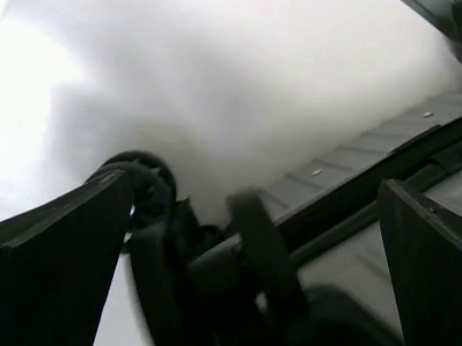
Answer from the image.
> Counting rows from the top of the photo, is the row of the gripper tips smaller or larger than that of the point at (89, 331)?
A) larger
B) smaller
B) smaller
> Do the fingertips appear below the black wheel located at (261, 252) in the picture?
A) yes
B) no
B) no
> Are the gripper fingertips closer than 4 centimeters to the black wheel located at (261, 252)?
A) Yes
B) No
A) Yes
